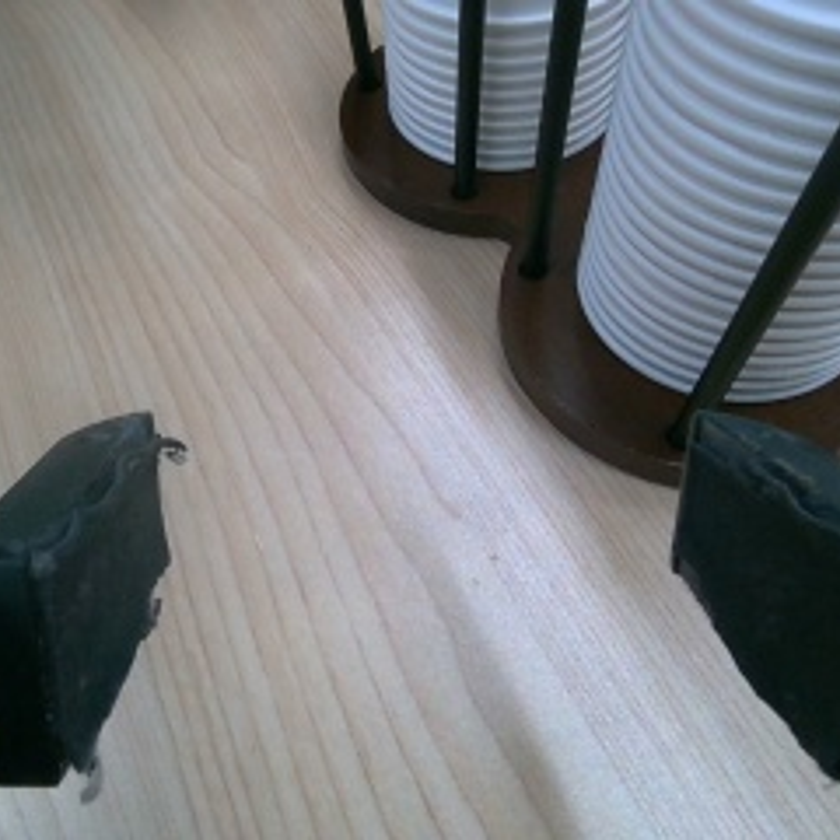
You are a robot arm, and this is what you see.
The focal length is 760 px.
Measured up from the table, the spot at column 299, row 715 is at 0.0 centimetres.
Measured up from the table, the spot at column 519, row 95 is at 4.0 centimetres.
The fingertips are 7.8 centimetres off the table.
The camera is 17.8 centimetres above the table.
